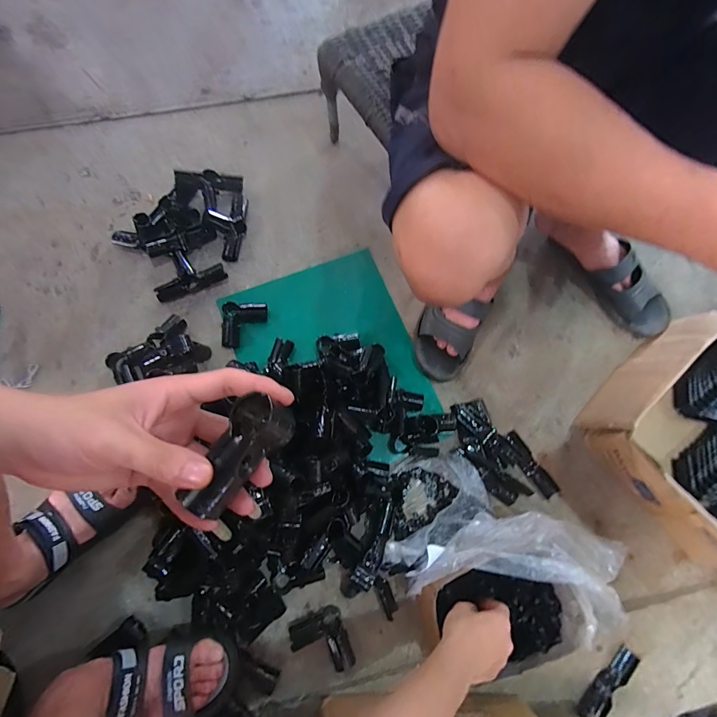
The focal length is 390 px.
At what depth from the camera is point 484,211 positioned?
33.4 cm

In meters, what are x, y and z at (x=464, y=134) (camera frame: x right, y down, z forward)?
(0.091, -0.192, 0.333)

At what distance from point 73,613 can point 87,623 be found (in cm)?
2.9

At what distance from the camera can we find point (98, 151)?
85.1cm

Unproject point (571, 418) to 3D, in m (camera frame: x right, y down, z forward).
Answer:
(0.395, 0.112, 0.722)

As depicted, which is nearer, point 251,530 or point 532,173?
point 532,173

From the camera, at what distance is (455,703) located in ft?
1.375

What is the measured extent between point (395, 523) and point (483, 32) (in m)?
0.632

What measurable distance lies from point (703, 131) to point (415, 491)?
2.230ft

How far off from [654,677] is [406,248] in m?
0.793

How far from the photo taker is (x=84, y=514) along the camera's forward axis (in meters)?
0.580

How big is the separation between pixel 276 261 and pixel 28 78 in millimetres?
683

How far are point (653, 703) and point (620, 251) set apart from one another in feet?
2.528

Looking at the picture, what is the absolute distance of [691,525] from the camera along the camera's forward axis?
0.578m

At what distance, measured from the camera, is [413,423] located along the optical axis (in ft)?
2.245

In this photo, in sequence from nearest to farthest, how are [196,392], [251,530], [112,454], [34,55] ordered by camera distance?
[112,454]
[196,392]
[251,530]
[34,55]

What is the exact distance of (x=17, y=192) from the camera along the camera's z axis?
2.606 ft

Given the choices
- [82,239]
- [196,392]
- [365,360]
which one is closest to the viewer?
[196,392]

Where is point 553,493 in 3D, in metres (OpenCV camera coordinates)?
(0.345, 0.239, 0.685)

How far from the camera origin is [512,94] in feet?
0.961

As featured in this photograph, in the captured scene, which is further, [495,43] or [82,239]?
[82,239]

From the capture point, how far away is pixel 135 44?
2.902 ft

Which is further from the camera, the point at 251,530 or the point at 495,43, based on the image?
the point at 251,530
